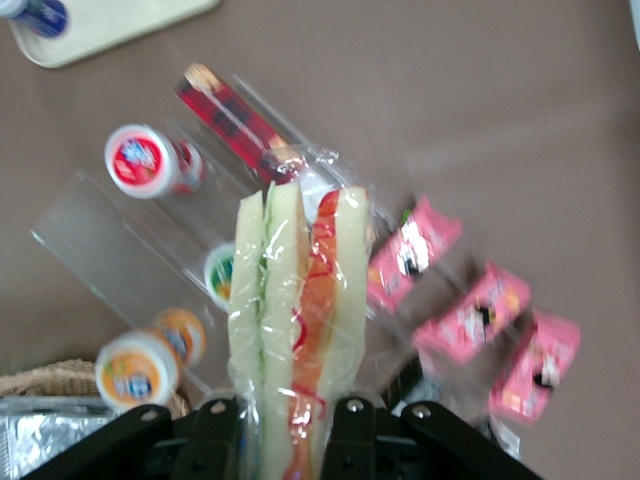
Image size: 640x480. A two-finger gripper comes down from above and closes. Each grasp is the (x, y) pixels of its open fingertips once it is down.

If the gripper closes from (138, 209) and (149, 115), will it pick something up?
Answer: Yes

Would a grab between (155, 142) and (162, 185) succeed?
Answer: No

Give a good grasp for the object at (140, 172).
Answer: [[150, 207], [160, 120]]

